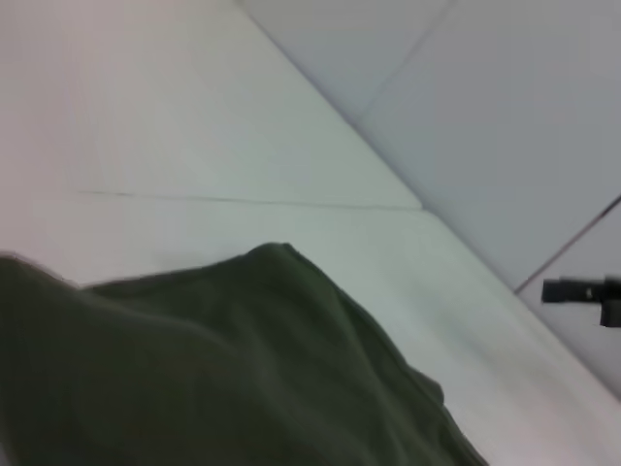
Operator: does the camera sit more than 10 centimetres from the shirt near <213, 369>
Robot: Yes.
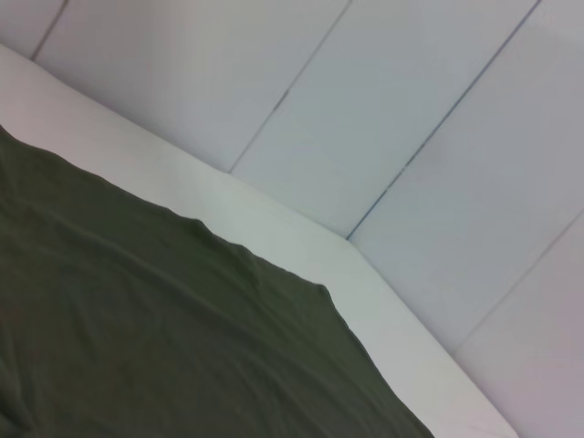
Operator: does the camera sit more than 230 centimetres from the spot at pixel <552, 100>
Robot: No.
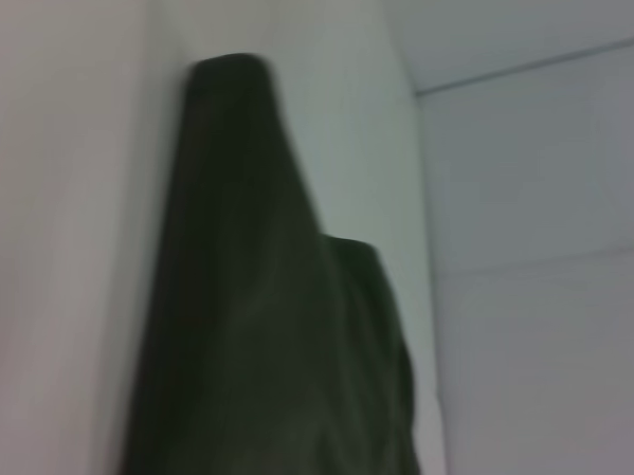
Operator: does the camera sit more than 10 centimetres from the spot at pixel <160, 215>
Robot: Yes.
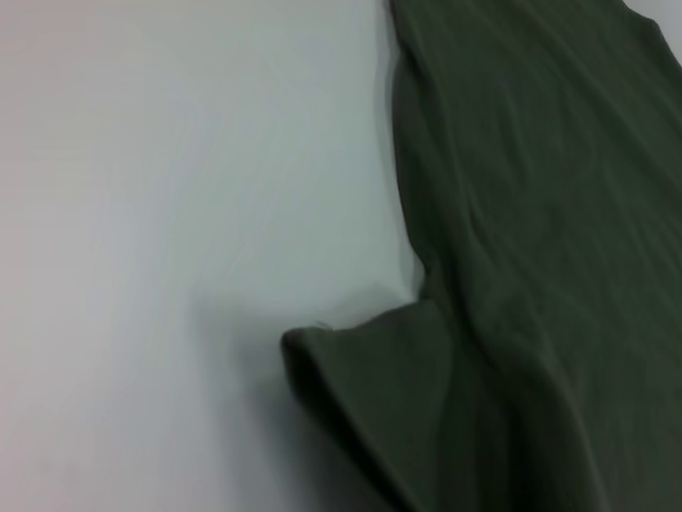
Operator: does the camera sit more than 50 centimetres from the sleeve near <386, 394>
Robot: No.
